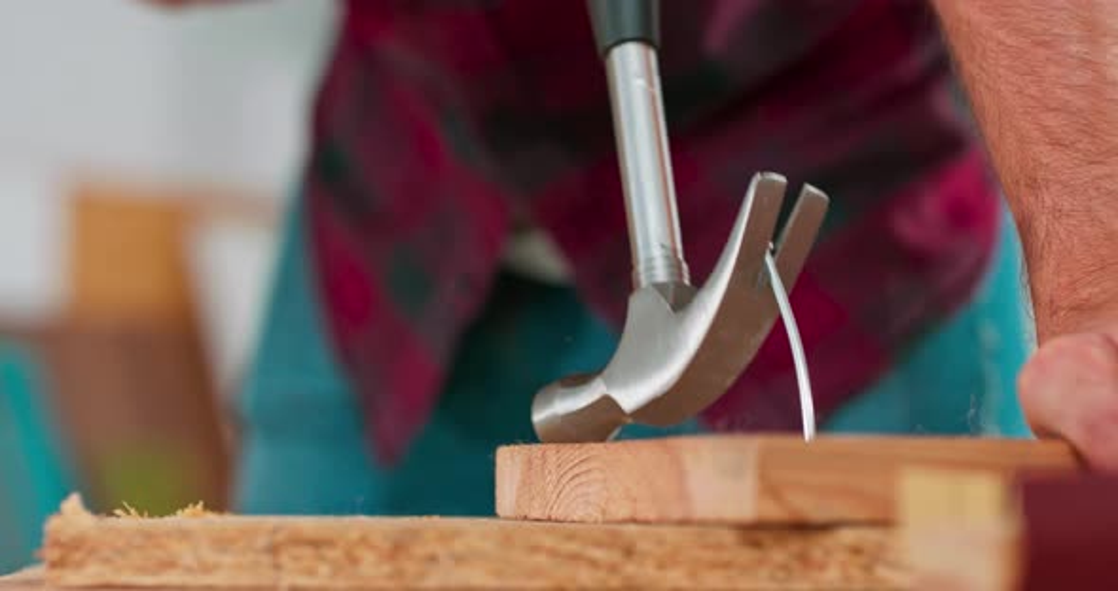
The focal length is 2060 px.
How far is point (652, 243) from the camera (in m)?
0.786
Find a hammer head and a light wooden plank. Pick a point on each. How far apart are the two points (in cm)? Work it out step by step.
Hammer head: at (688, 328), depth ≈ 74.0 cm
Light wooden plank: at (741, 476), depth ≈ 59.6 cm
Offset in the image plane ≈ 4.1 cm
Depth offset = 74.0 - 59.6 = 14.4 cm
Total distance = √(offset in the image plane² + depth offset²) = √(4.1² + 14.4²) = 15.0 cm
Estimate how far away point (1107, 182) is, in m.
0.817
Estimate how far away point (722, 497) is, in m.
0.605
